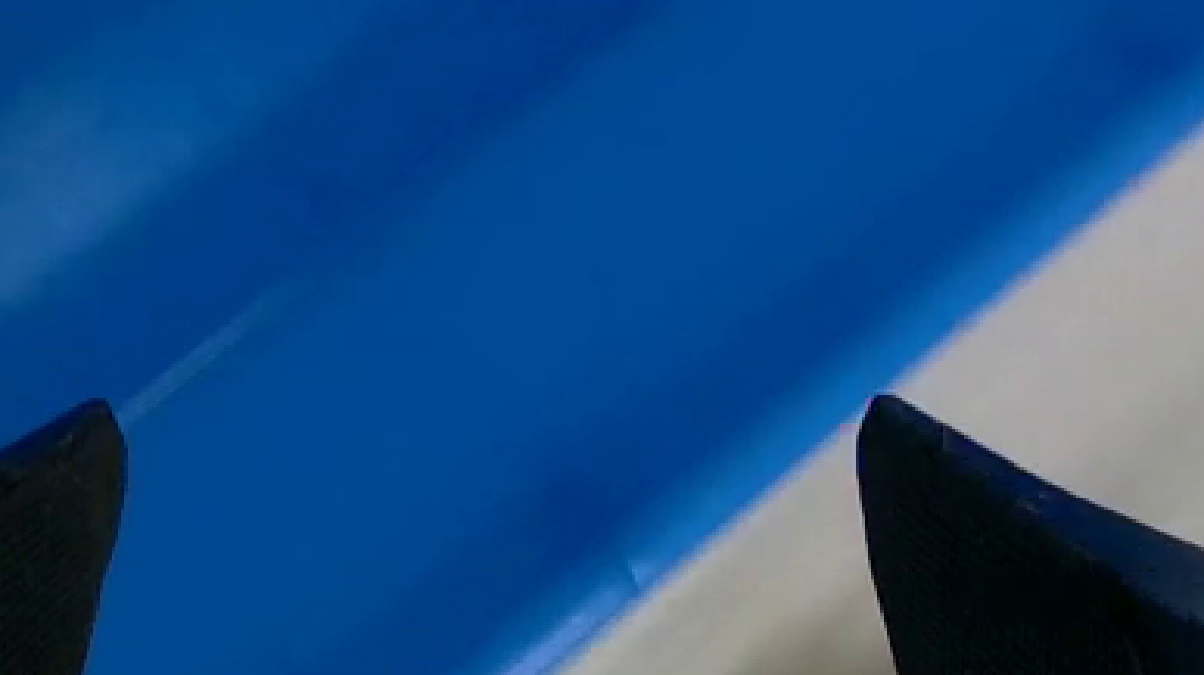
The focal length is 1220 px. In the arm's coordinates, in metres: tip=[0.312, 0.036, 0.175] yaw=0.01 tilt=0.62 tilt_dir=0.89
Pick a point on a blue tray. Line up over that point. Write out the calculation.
Blue tray: pixel (446, 23)
Going straight down, the gripper lands at: (206, 104)
Offset right in the picture ≈ 0.059 m
Offset up in the picture ≈ 0.014 m
Picture right, in the arm's axes = (cos(yaw), sin(yaw)) = (cos(0.01), sin(0.01)) = (1.000, 0.010)
Picture up, in the arm's axes = (-sin(yaw), cos(yaw)) = (-0.010, 1.000)
Move = offset right × picture right + offset up × picture up = 0.059 × (1.000, 0.010) + 0.014 × (-0.010, 1.000) = (0.059, 0.015) m
Target = tip + move = (0.312, 0.036) + (0.059, 0.015) = (0.371, 0.051) m
Distance to move = √(0.059² + 0.015²) = 0.061 m
Lined up already (within 0.02 m)? 0.061 ≥ 0.02, so no
